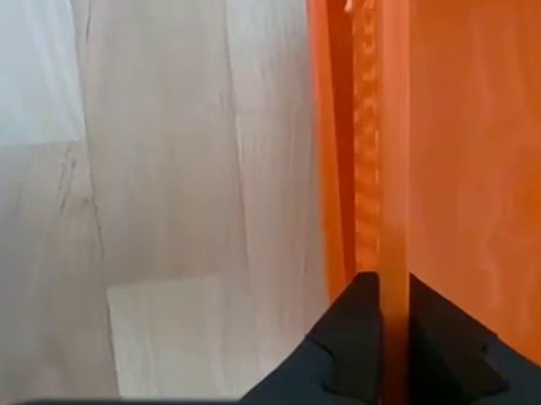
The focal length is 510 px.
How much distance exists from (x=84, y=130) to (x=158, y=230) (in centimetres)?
3.9

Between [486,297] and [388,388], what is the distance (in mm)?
104

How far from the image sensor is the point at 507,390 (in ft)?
0.193

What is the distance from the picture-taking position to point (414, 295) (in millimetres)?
93

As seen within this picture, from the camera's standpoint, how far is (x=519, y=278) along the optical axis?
0.556ft

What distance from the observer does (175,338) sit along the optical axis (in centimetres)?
17.1

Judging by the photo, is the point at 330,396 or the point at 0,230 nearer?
the point at 330,396

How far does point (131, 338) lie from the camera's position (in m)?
0.170

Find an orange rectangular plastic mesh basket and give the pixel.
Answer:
(522, 147)

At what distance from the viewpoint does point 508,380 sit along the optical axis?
0.200 feet

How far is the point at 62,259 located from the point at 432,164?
4.79 inches

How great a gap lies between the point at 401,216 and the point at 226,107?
103mm

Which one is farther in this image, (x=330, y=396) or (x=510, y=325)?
(x=510, y=325)

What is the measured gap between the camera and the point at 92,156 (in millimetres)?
169

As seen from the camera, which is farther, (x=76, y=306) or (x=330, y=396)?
(x=76, y=306)

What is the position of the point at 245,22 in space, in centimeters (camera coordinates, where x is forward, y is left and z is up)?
(17.2, 0.8, 5.9)

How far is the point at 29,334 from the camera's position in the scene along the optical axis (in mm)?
167

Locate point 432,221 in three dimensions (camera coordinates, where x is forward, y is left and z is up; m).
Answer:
(0.163, -0.054, -0.006)
